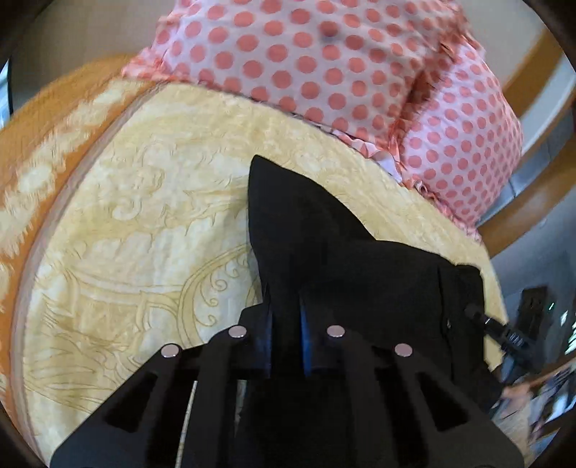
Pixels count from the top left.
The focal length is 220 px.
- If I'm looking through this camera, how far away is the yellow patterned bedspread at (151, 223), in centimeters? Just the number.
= 12.3
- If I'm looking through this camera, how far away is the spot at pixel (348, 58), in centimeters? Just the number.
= 23.0
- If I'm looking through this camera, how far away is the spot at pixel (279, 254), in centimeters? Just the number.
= 13.3
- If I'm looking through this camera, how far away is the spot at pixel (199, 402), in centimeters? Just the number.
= 4.3
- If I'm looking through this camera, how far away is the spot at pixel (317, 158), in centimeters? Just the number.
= 25.2
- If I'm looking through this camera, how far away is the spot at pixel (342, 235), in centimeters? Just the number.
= 16.0
